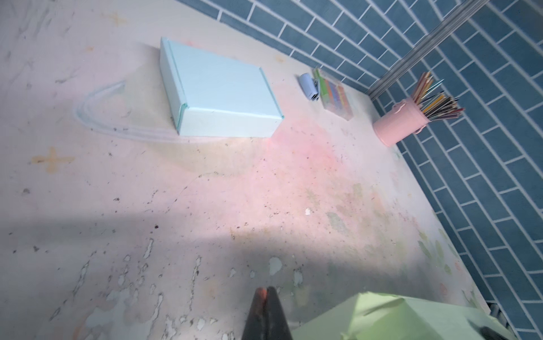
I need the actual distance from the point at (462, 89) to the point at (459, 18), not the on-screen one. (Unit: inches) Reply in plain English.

Straight line: 7.8 inches.

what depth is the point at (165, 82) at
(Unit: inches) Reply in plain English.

The camera is 9.7 inches from the point at (165, 82).

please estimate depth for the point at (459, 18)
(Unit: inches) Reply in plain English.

The camera is 22.9 inches from the point at (459, 18).

